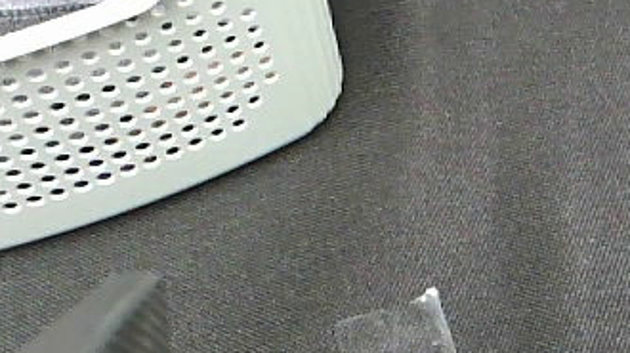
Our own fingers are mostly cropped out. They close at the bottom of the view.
(1) Along the approach direction, how far must the gripper still advance to reach the basket @ (21, 136)? In cm, please. Just the number.
Solution: 24.7
